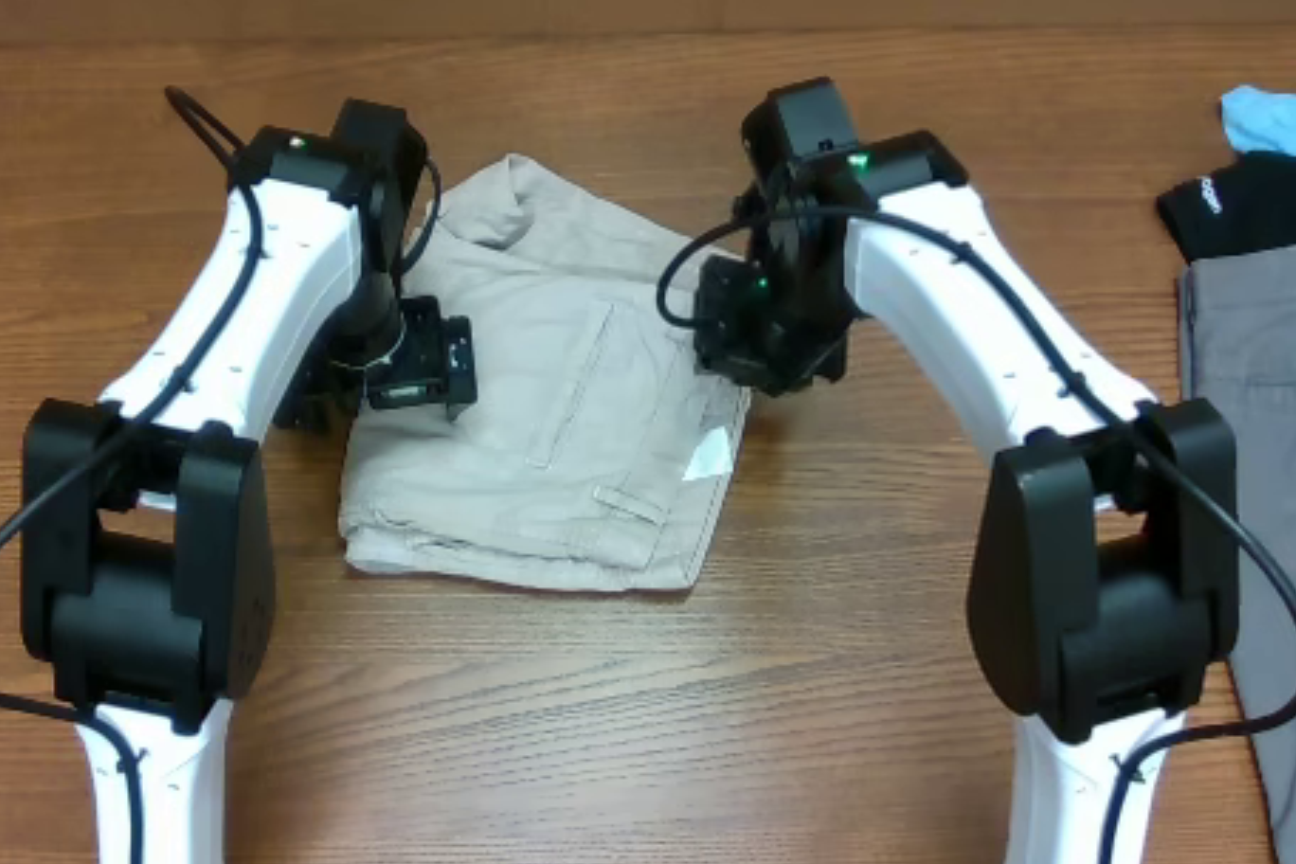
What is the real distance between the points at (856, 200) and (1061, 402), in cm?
16.5
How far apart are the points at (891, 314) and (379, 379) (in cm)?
32.6
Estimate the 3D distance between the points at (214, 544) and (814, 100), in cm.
43.2
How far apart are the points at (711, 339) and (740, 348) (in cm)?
1.9
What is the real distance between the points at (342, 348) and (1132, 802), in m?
0.49
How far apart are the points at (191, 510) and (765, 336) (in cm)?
41.7
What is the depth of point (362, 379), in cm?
81.1
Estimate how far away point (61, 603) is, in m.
0.54
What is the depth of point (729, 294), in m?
0.83
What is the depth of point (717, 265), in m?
0.83
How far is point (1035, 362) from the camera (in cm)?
55.1
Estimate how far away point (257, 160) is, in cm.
65.7
